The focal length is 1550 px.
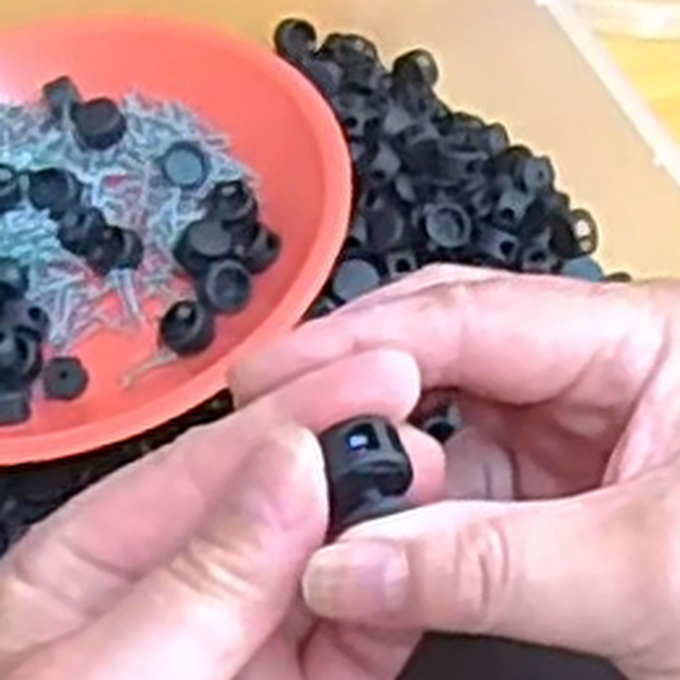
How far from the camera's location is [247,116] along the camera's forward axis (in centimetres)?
59.0

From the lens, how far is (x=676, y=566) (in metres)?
0.251

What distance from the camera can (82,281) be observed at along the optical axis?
1.805ft

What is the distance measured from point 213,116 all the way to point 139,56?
3.8 cm

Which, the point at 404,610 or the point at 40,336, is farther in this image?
the point at 40,336

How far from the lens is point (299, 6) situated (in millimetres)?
692

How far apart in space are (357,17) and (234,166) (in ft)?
0.480

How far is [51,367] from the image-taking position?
53.0 centimetres

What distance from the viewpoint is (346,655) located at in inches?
11.88

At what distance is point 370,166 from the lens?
575mm

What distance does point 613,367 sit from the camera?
0.277m

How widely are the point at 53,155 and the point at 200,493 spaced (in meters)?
0.332

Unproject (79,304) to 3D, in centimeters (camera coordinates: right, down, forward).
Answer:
(-8.8, -1.3, 54.5)

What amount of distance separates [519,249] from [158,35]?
0.166 m

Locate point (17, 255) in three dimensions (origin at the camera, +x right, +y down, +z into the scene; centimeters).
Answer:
(-11.1, -3.0, 55.4)

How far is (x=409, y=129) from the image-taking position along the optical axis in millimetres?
580

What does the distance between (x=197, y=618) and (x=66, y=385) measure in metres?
0.280

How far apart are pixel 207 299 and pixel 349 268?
49 mm

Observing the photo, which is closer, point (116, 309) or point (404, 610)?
point (404, 610)

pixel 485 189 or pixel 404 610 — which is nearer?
pixel 404 610

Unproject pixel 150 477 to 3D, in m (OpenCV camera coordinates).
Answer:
(-0.033, 0.024, 0.282)
